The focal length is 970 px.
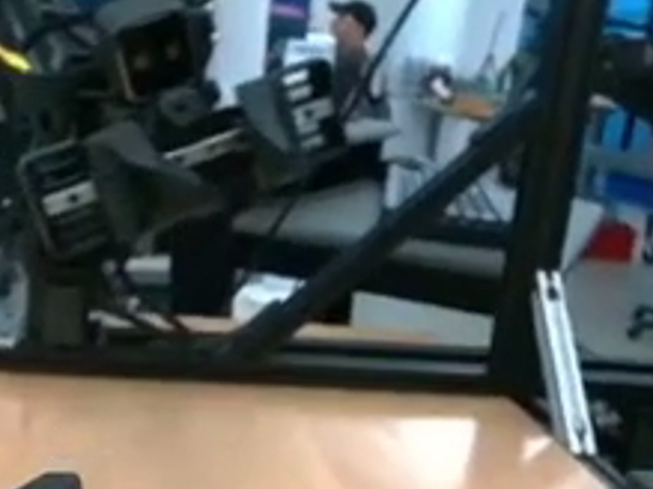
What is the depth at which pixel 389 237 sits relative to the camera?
74.1 cm

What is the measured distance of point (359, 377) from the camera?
0.756m

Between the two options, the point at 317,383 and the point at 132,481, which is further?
the point at 317,383

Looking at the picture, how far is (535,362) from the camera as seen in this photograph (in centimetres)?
77.9

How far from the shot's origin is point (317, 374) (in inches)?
29.44

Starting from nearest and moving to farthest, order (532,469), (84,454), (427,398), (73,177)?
(73,177) → (84,454) → (532,469) → (427,398)

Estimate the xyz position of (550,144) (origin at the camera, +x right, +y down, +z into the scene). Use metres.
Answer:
(0.165, -0.072, 0.750)

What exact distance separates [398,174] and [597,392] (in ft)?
2.028

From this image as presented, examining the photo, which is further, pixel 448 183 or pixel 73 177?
pixel 448 183

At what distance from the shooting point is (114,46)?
0.530 meters

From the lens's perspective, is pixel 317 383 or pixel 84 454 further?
pixel 317 383

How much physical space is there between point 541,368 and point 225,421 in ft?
0.887

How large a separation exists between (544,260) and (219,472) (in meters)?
0.328

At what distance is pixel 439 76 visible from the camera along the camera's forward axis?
506.0 centimetres

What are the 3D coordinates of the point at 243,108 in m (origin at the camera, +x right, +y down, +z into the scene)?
(-0.046, -0.072, 0.531)

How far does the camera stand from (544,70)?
2.450 feet

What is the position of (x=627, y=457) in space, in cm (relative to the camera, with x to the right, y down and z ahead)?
(25.2, 18.0, 81.5)

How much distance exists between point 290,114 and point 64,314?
0.268 m

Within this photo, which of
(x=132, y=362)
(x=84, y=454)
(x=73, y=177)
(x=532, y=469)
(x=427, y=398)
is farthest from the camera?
(x=427, y=398)

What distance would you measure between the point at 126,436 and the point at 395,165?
2.980 feet

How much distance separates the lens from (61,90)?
2.060 feet

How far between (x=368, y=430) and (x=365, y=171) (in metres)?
0.760

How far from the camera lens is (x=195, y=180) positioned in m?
0.472
